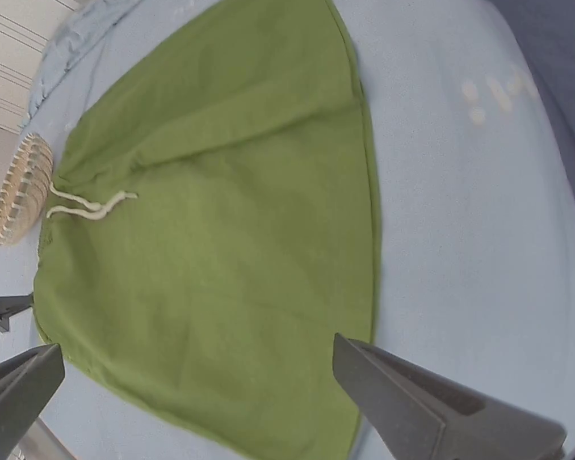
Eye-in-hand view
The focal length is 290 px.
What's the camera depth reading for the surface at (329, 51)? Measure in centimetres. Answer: Estimated at 21.5 centimeters.
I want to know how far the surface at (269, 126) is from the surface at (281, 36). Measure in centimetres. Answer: I get 10.2 centimeters.
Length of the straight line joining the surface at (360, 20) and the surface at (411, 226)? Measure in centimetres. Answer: That's roughly 17.5 centimeters.
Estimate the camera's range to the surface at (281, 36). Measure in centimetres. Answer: I'd estimate 24.6 centimeters.
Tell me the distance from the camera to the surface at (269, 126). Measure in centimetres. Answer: Approximately 22.3 centimeters.
